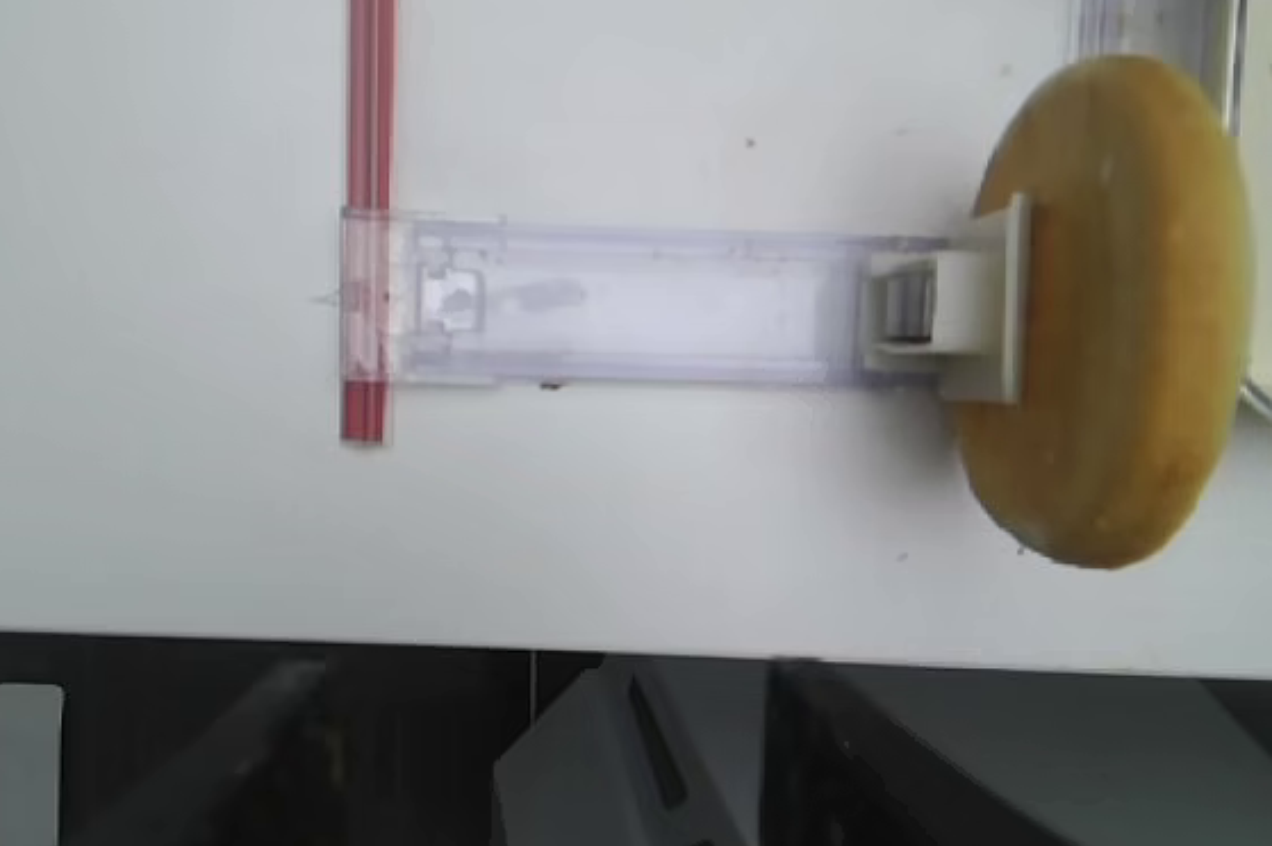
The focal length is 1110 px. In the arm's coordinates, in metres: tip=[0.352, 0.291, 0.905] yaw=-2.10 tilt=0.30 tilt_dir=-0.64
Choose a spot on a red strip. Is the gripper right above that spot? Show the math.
Red strip: at (365, 94)
Spot straight below the gripper: (524, 552)
Error right in the image ≈ -0.035 m
Error up in the image ≈ 0.106 m
Image right, in the arm's axes = (cos(yaw), sin(yaw)) = (cos(-2.10), sin(-2.10)) = (-0.505, -0.863)
Image up, in the arm's axes = (-sin(yaw), cos(yaw)) = (0.863, -0.505)
Move = error right · image right + error up · image up = -0.035 · (-0.505, -0.863) + 0.106 · (0.863, -0.505) = (0.109, -0.023) m
New position = tip + move = (0.352, 0.291) + (0.109, -0.023) = (0.461, 0.268) m
Length of the move = √(0.109² + (-0.023)²) = 0.111 m
Lined up (within 0.02 m)? 0.111 ≥ 0.02, so no
